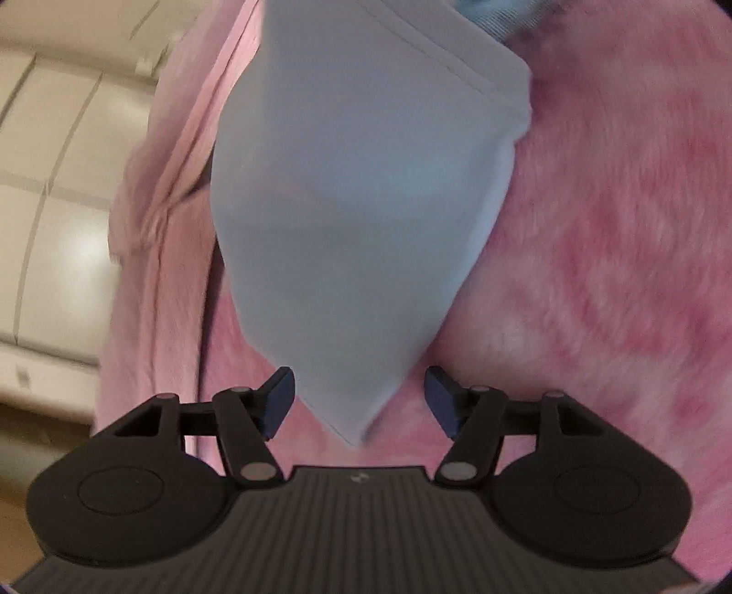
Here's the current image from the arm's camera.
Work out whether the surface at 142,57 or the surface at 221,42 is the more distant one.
The surface at 142,57 is further away.
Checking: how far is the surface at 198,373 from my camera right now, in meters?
Depth: 0.390m.
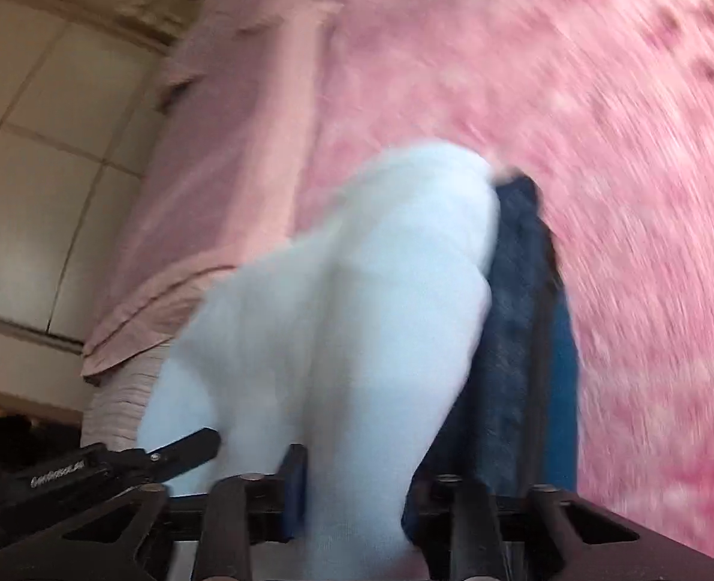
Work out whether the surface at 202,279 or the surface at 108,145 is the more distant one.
The surface at 108,145 is further away.
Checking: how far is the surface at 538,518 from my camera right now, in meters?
Depth: 0.073m.
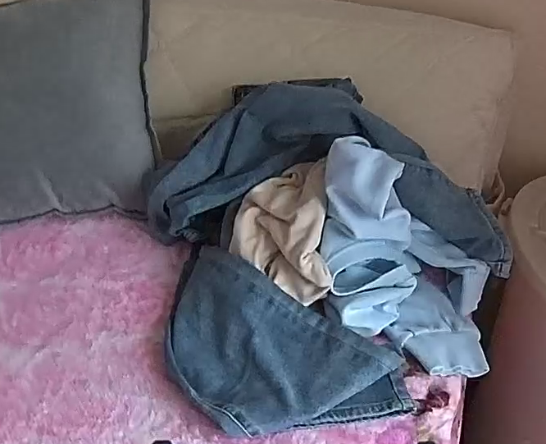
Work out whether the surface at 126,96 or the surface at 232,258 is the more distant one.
The surface at 126,96 is further away.
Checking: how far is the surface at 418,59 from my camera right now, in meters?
Depth: 0.896m.
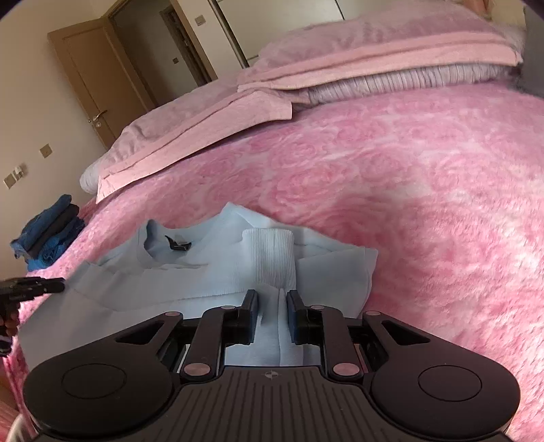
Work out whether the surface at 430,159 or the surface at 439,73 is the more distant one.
The surface at 439,73 is further away.
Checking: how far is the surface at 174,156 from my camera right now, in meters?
Depth: 0.640m.
